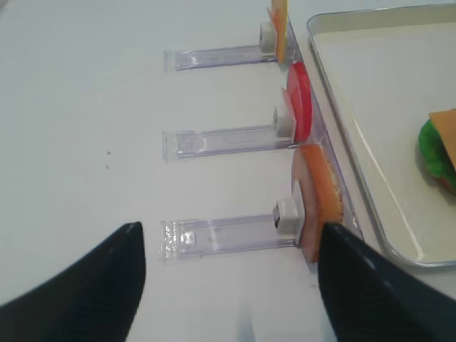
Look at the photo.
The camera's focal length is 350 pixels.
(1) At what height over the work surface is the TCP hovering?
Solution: roughly 7.8 inches
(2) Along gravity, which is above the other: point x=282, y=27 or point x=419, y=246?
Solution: point x=282, y=27
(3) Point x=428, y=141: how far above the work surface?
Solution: roughly 0.8 inches
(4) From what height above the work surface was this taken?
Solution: roughly 12.2 inches
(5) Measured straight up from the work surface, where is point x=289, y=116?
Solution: roughly 1.7 inches
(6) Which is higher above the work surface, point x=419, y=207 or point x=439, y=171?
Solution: point x=439, y=171
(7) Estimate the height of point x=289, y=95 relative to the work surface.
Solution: roughly 1.7 inches
